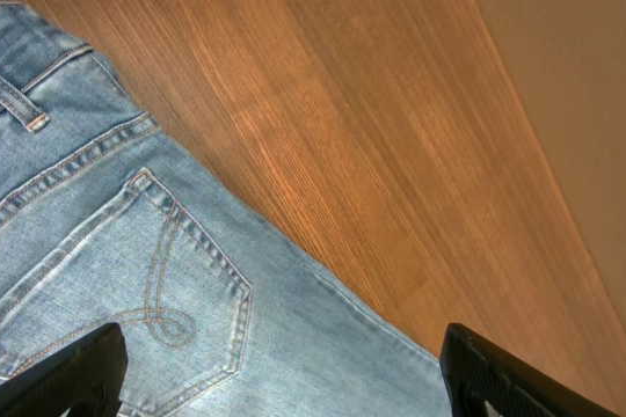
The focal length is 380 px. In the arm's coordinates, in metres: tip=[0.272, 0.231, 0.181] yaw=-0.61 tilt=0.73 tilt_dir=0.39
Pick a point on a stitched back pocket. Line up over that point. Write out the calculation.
Stitched back pocket: at (138, 271)
Where the gripper would land: (167, 289)
Offset right in the picture ≈ -0.020 m
Offset up in the picture ≈ 0.013 m
Picture right, in the arm's axes = (cos(yaw), sin(yaw)) = (cos(-0.61), sin(-0.61)) = (0.820, -0.573)
Picture up, in the arm's axes = (-sin(yaw), cos(yaw)) = (0.573, 0.820)
Move = offset right × picture right + offset up × picture up = -0.020 × (0.820, -0.573) + 0.013 × (0.573, 0.820) = (-0.009, 0.022) m
New position = tip + move = (0.272, 0.231) + (-0.009, 0.022) = (0.263, 0.253) m
Distance to move = √((-0.009)² + 0.022²) = 0.024 m
Already lined up (within 0.02 m)? 0.024 ≥ 0.02, so no
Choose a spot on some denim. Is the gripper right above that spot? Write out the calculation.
Denim: at (84, 232)
Where the gripper would land: (167, 289)
Offset right in the picture ≈ -0.056 m
Offset up in the picture ≈ 0.039 m
Picture right, in the arm's axes = (cos(yaw), sin(yaw)) = (cos(-0.61), sin(-0.61)) = (0.820, -0.573)
Picture up, in the arm's axes = (-sin(yaw), cos(yaw)) = (0.573, 0.820)
Move = offset right × picture right + offset up × picture up = -0.056 × (0.820, -0.573) + 0.039 × (0.573, 0.820) = (-0.024, 0.064) m
New position = tip + move = (0.272, 0.231) + (-0.024, 0.064) = (0.248, 0.295) m
Distance to move = √((-0.024)² + 0.064²) = 0.068 m
Lined up (within 0.02 m)? 0.068 ≥ 0.02, so no
